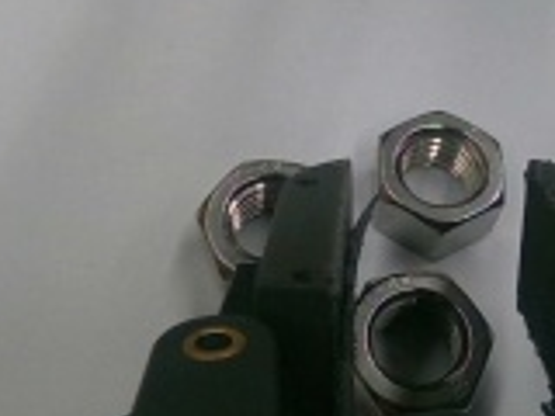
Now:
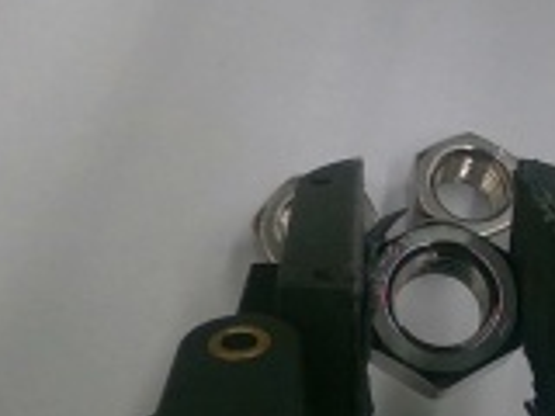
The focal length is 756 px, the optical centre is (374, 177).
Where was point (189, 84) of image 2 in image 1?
[133, 71]
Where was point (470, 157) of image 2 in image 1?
[439, 137]
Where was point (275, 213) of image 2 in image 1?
[221, 203]
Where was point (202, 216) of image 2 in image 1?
[146, 212]
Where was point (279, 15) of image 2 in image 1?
out of view
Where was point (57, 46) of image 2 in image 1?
out of view
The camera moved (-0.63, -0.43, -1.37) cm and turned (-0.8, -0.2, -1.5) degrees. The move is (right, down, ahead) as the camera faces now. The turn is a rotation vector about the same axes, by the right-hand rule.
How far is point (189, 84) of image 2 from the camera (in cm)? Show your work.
Same point in image 1: (133, 71)
Lens distortion: small
Without the rotation = (133, 71) rotated by (0.8, 0.2, 1.5) degrees = (138, 54)
Parallax in x = 138 − 189 = -51 px
Pixels from centre = 138 − 374 = -236 px
Depth = (focal length × move right − pixels from centre × move ahead) ÷ parallax = (756 × (-0.63) − (-236) × (-1.37)) ÷ (-51) = (-476.28 − 323.32) ÷ (-51) = -799.6 ÷ (-51) = 15.7 cm
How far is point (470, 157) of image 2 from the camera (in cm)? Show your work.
Same point in image 1: (439, 137)
Lens distortion: small
Without the rotation = (439, 137) rotated by (0.8, 0.2, 1.5) degrees = (443, 128)
Parallax in y = 128 − 157 = -29 px
Pixels from centre = 128 − 177 = -49 px
Depth = (focal length × move down − pixels from centre × move ahead) ÷ parallax = (756 × (-0.43) − (-49) × (-1.37)) ÷ (-29) = (-325.08 − 67.13) ÷ (-29) = -392.21 ÷ (-29) = 13.5 cm
